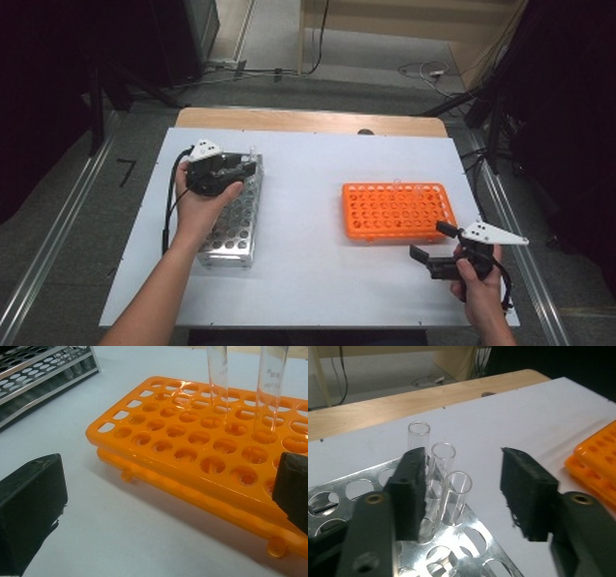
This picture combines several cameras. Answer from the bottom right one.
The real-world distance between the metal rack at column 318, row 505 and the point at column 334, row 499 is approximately 1.0 centimetres.
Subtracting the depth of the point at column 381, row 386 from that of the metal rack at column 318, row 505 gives -155.0 centimetres.
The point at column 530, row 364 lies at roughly 133.3 centimetres from the camera.
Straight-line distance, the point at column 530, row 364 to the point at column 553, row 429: 111.8 centimetres.
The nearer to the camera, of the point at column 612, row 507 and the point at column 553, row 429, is the point at column 612, row 507.
